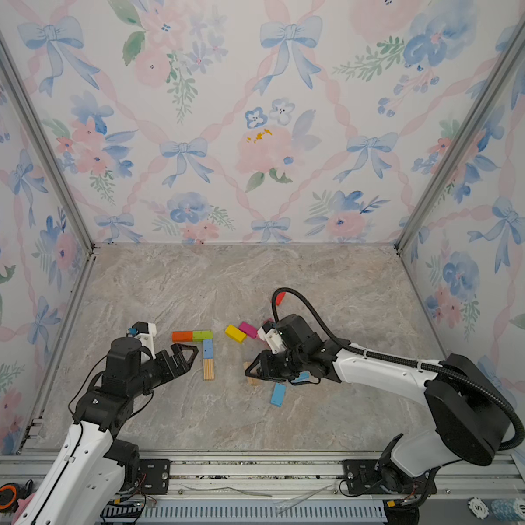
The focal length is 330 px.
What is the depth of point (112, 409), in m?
0.560
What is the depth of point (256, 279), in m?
1.140
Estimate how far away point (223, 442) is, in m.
0.810
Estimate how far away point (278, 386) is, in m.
0.891
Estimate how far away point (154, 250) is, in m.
1.225
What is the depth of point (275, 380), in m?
0.785
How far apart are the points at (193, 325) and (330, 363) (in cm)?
50.1
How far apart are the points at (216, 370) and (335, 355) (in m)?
0.396
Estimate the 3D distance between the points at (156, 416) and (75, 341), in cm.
35.0
